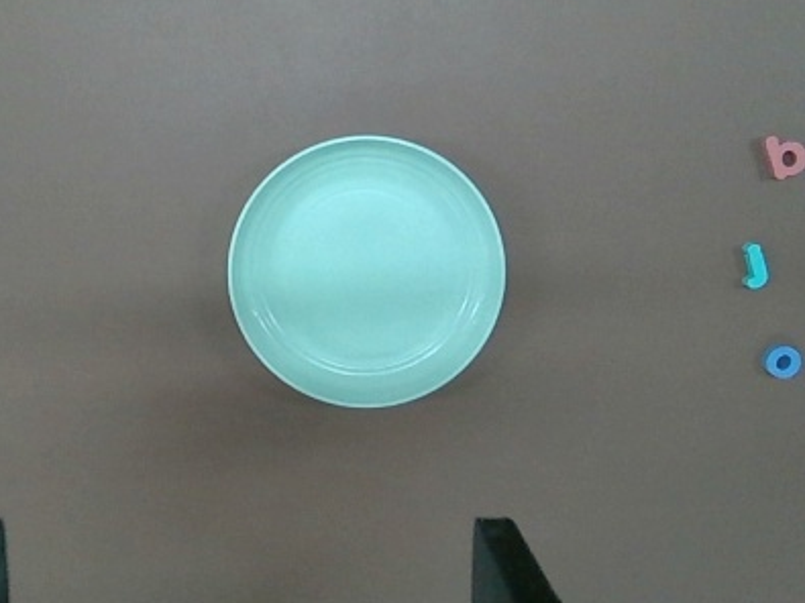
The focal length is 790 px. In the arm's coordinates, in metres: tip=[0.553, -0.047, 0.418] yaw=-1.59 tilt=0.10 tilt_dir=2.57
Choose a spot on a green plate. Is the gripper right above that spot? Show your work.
Green plate: pixel (369, 263)
Spot straight below the gripper: (308, 222)
Error right in the image: about 0.046 m
Error up in the image: about -0.031 m
Image right, in the arm's axes = (cos(yaw), sin(yaw)) = (cos(-1.59), sin(-1.59)) = (-0.019, -1.000)
Image up, in the arm's axes = (-sin(yaw), cos(yaw)) = (1.000, -0.019)
Move = error right * image right + error up * image up = 0.046 * (-0.019, -1.000) + (-0.031) * (1.000, -0.019) = (-0.032, -0.045) m
Target = tip + move = (0.553, -0.047) + (-0.032, -0.045) = (0.521, -0.092) m
Distance to move = sqrt((-0.032)^2 + (-0.045)^2) = 0.055 m
Lined up (within 0.02 m)? 0.055 >= 0.02, so no
